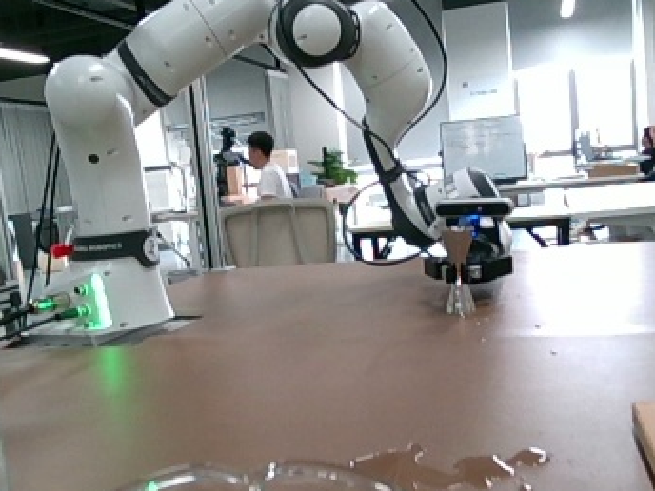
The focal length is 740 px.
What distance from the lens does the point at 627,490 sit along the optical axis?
1.442 feet

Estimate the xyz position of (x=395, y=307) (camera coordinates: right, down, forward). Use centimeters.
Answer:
(10.0, 9.3, 109.2)

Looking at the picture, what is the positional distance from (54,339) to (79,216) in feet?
0.601

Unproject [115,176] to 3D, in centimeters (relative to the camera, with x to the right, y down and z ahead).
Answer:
(-30.0, -9.7, 104.6)

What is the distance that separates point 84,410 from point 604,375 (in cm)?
49.5

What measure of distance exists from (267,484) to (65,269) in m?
1.005

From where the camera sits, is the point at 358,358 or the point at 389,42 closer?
the point at 358,358

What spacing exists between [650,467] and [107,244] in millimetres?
798

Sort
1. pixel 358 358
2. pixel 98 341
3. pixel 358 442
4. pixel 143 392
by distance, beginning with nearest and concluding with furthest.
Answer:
pixel 358 442
pixel 143 392
pixel 358 358
pixel 98 341

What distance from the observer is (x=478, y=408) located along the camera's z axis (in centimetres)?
61.1

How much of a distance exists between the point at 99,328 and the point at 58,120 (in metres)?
0.291

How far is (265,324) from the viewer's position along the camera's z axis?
1054mm

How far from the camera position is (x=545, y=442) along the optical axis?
1.729ft

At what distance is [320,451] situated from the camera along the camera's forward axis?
547mm

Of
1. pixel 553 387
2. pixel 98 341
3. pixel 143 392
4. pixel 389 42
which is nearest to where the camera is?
pixel 553 387

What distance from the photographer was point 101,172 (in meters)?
1.038

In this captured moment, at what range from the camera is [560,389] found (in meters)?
0.642

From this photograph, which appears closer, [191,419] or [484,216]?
[191,419]

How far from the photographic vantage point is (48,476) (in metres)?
0.550

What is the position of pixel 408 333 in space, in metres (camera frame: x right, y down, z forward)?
(0.100, 0.111, 0.911)

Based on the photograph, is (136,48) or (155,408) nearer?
(155,408)

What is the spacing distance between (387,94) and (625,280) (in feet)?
1.518

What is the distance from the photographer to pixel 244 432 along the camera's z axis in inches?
23.88
